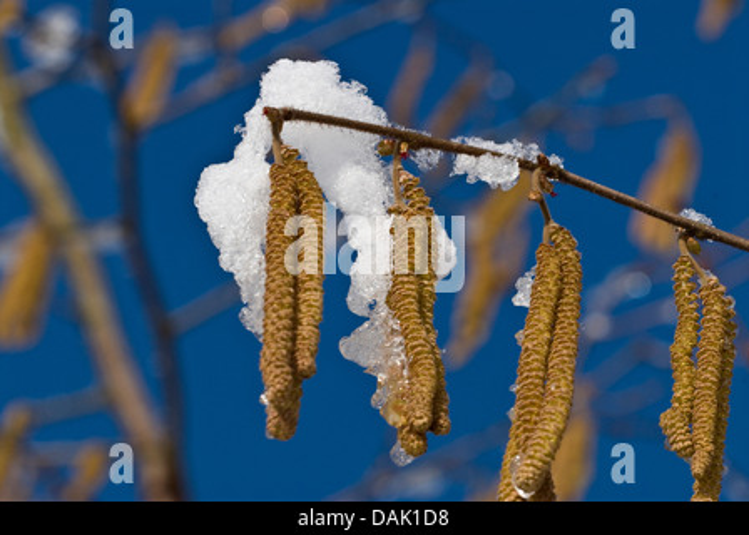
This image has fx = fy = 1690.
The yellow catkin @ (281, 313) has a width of 0.5 centimeters.
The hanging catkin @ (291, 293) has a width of 0.9 centimeters.
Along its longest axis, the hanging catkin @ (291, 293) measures 4.7 centimeters.
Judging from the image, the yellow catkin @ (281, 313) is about 4.5 centimeters long.
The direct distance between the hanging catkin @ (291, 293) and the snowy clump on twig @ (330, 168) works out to 7.0 centimeters.
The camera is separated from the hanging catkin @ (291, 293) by 28.2 centimeters.
